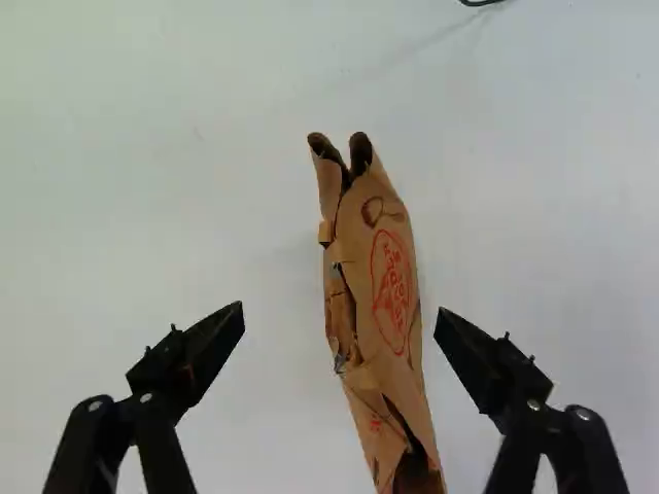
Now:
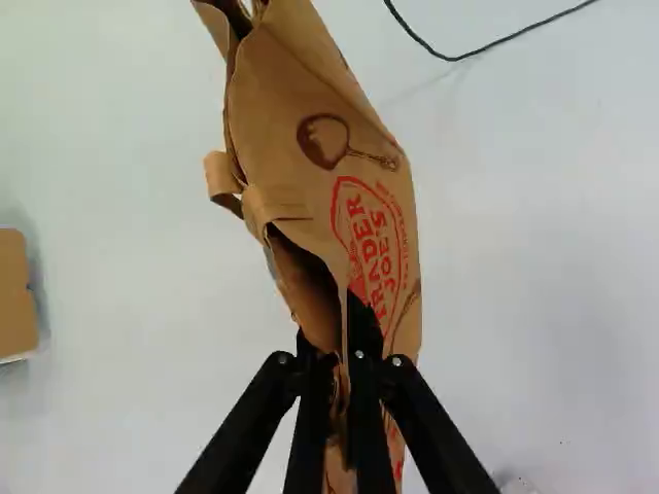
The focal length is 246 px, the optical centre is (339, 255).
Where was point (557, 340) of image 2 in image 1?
[594, 360]
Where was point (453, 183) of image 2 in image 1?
[468, 163]
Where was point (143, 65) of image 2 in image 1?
[85, 16]
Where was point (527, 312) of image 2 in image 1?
[559, 326]
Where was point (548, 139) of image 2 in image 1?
[583, 111]
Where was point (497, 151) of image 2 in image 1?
[523, 124]
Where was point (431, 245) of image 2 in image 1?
[441, 241]
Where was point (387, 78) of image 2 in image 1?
[386, 30]
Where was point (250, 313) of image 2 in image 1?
hidden
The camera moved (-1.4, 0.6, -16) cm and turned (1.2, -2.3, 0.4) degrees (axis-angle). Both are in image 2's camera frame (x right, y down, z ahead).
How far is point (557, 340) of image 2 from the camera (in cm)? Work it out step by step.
Same point in image 1: (594, 360)
Lens distortion: too large to triangulate
Estimated depth ≈ 63.7 cm
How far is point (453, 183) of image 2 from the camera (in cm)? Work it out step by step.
Same point in image 1: (468, 163)
Lens distortion: small
With the camera's turn undone = (468, 163) rotated by (-1.2, 2.3, -0.4) degrees = (479, 166)
Parallax in x = 479 - 453 = 26 px
Pixels from centre = 479 - 339 = 140 px
Depth = (focal length × move right - pixels from centre × move ahead) / parallax = (246 × (-1.4) - 140 × (-16)) / 26 = (-344.4 - (-2240)) / 26 = 1895.6 / 26 = 72.9 cm
